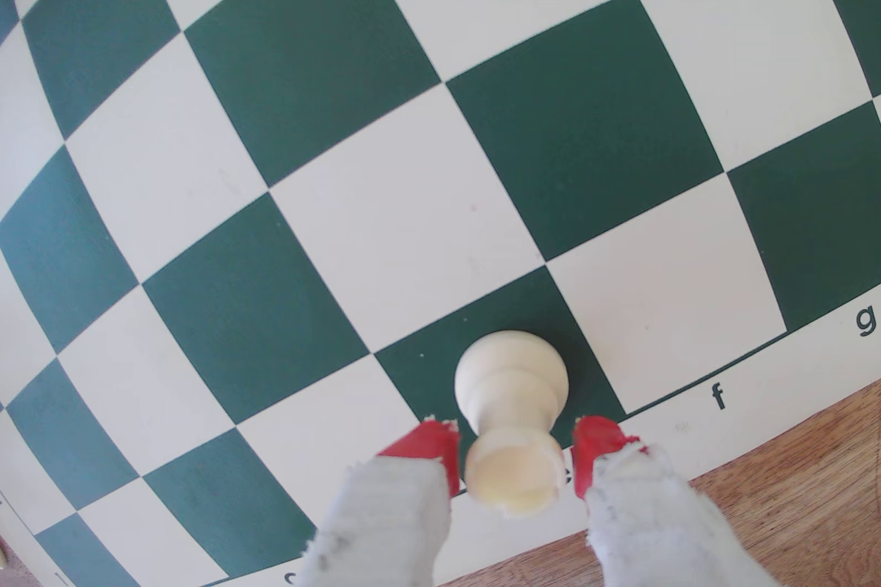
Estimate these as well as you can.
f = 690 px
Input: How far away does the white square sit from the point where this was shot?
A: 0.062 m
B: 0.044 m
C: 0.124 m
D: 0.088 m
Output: C
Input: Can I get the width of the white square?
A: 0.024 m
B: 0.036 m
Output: B
